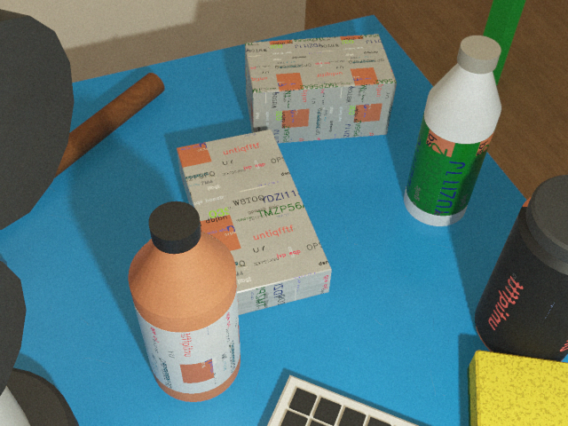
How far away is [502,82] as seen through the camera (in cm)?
211.7

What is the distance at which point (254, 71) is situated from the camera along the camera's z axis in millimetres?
656

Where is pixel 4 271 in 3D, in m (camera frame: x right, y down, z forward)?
(-0.136, 0.028, 0.332)

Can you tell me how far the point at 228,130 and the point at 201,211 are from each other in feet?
0.471

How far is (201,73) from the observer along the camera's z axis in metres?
0.761

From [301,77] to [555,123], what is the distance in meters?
1.565

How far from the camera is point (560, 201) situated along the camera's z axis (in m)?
0.451

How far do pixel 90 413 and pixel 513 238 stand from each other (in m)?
0.331

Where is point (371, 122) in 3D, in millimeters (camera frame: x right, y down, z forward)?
(88, -91, 688)

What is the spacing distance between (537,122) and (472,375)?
65.16 inches

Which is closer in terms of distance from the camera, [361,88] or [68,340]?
[68,340]

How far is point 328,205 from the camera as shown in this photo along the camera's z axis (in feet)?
2.106

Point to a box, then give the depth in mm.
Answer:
[319, 88], 644 mm

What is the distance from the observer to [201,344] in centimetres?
45.1

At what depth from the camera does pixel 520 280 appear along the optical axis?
47.1cm

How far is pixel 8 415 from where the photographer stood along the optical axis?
0.410 meters

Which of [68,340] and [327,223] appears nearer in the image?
[68,340]

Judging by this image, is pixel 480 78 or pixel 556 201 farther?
pixel 480 78
